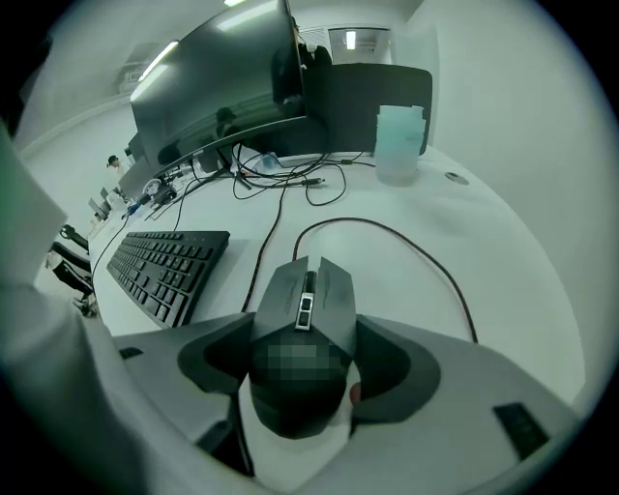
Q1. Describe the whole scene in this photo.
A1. A wide-angle view shows a white office desk with a black keyboard, a large dark monitor, a pale-blue container and a tangle of cables. In the foreground, a dark computer mouse sits between the grey jaws of a gripper. More of the room stretches away on the left, with a person in the distance and bright lights overhead.

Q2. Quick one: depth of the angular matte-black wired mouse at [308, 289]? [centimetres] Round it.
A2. 11

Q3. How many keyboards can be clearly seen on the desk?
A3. One keyboard.

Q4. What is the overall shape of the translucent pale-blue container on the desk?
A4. It is roughly cylindrical, like a tumbler.

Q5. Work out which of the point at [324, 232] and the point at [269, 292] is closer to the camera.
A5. point at [269, 292]

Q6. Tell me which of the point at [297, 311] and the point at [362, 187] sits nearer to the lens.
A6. point at [297, 311]

